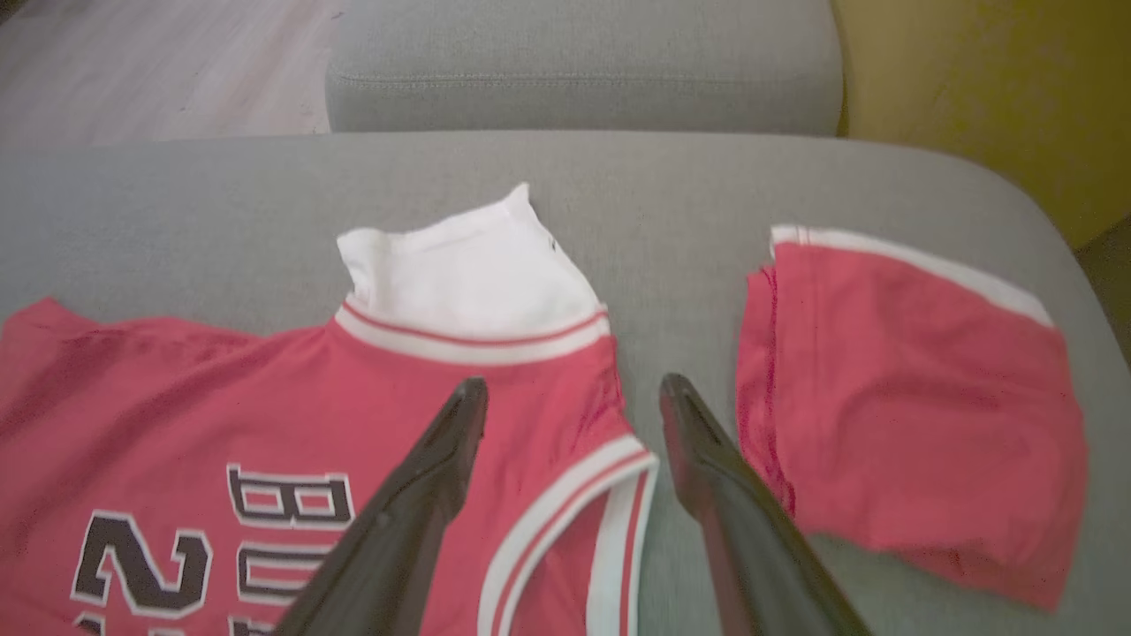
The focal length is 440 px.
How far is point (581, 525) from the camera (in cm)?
20.2
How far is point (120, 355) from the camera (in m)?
0.24
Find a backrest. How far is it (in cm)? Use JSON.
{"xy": [582, 70], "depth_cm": 42.0}
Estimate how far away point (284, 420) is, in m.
0.23
